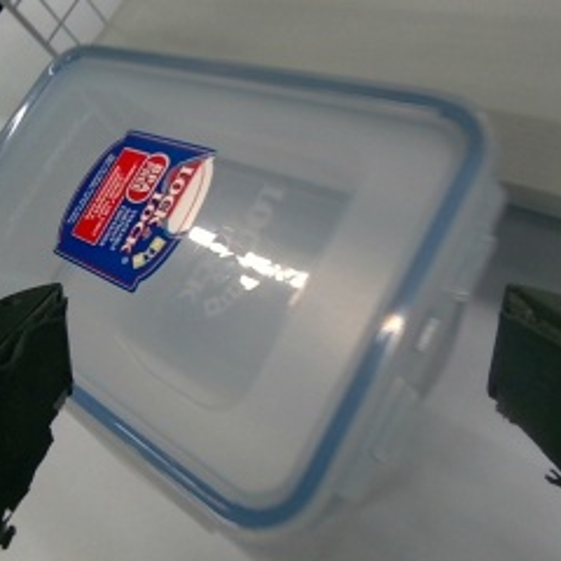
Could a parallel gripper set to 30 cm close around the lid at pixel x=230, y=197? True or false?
true

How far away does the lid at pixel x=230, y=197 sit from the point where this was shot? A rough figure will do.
Roughly 15 cm from the viewpoint.

